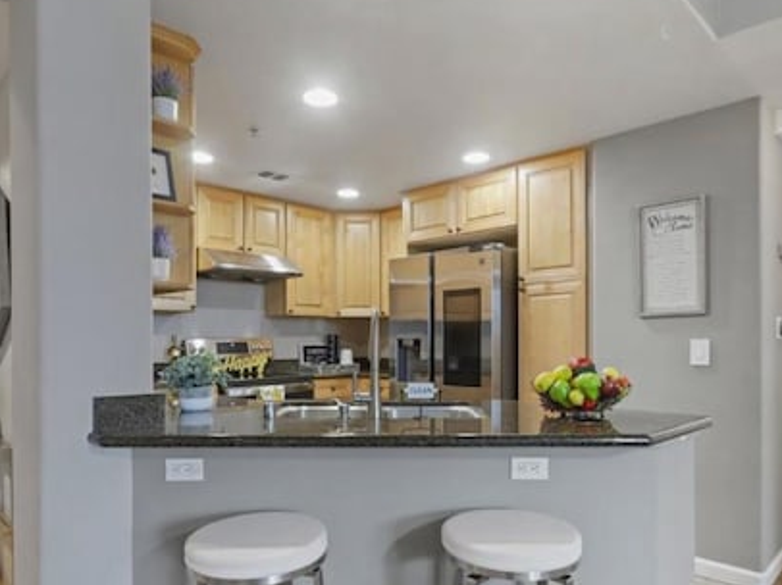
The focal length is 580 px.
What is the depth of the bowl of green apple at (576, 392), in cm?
193.1
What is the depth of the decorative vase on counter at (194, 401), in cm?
204.7
